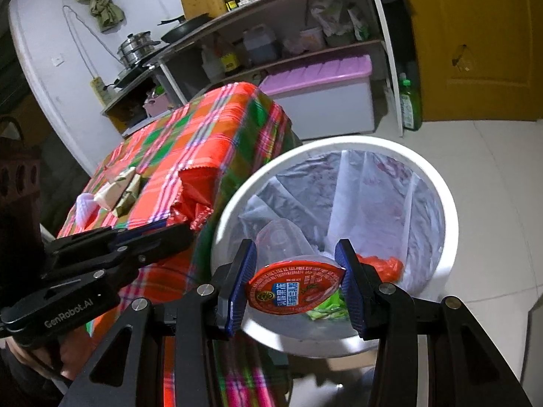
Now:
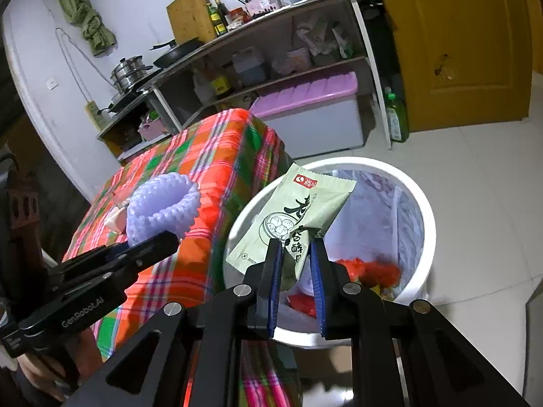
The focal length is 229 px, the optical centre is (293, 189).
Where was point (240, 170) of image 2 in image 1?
[240, 146]
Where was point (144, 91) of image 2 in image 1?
[150, 66]
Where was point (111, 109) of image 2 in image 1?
[116, 84]
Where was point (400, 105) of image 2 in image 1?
[414, 93]
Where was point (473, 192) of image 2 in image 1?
[484, 189]
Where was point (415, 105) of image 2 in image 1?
[430, 93]
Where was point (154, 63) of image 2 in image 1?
[162, 38]
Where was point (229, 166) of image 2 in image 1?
[227, 140]
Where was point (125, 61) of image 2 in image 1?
[132, 36]
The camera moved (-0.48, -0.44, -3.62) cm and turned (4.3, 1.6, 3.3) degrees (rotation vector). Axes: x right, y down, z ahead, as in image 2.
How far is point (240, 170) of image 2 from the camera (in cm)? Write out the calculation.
In image 1: (240, 146)
Lens distortion: small
Without the rotation = (240, 146) rotated by (-4.3, -1.6, -3.3) degrees = (232, 167)
Shift in x = 232 - 240 = -8 px, too small to triangulate
Depth: about 37.2 cm
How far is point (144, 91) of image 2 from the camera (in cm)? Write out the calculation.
In image 1: (150, 66)
Lens distortion: too large to triangulate
Depth: about 93.4 cm
